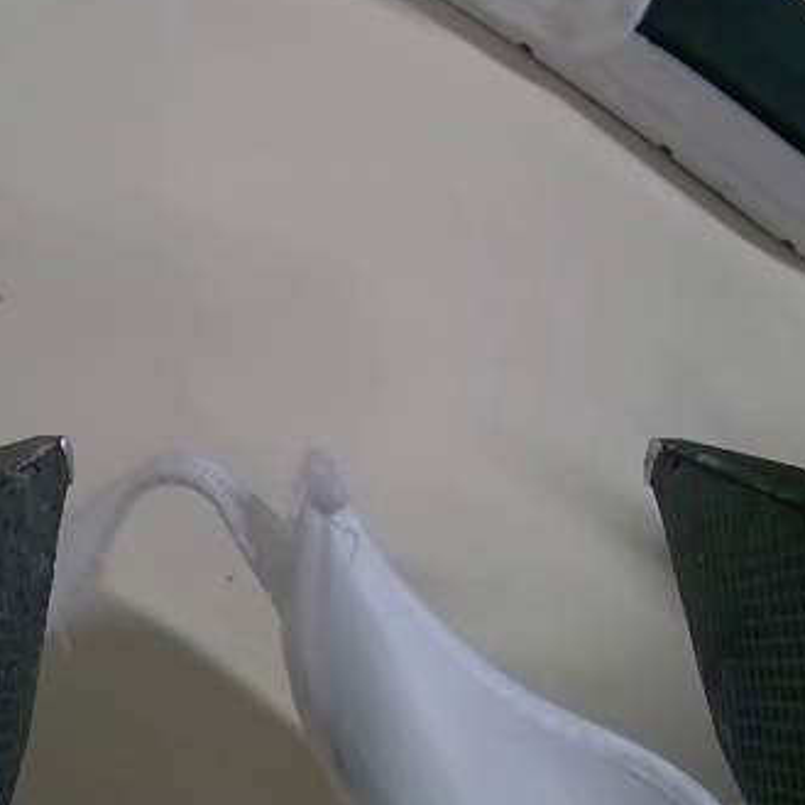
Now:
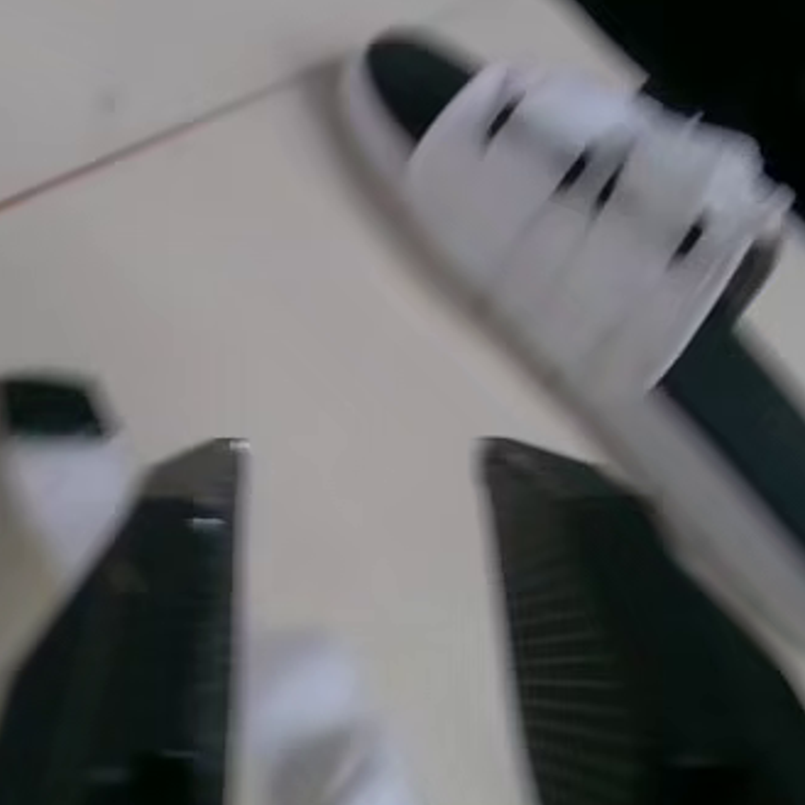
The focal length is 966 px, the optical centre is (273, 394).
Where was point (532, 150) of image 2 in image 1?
out of view
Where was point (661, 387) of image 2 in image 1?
[644, 25]
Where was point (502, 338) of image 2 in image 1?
[460, 17]
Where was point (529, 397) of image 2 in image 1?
[504, 76]
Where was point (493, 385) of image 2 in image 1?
[460, 73]
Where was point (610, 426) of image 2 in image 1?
[595, 89]
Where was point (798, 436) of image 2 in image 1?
out of view
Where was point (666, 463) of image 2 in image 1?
[666, 111]
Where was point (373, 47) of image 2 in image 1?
out of view
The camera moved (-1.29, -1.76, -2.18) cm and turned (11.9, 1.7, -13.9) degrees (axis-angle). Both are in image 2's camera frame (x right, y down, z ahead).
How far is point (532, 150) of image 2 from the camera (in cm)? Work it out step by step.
Same point in image 1: out of view, so can't triangulate
Depth ≈ 31.2 cm
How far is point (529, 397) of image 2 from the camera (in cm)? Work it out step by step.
Same point in image 1: (504, 76)
Lens distortion: small
Without the rotation = (504, 76) rotated by (-11.9, -1.7, 13.9) degrees = (509, 344)
Shift in y = 344 - 397 = -53 px
Pixels from centre = 344 - 394 = -50 px
Depth = (focal length * move down - pixels from centre * move ahead) / shift = (966 * (-1.76) - (-50) * (-2.18)) / (-53) = (-1700.16 - 109) / (-53) = -1809.16 / (-53) = 34.1 cm
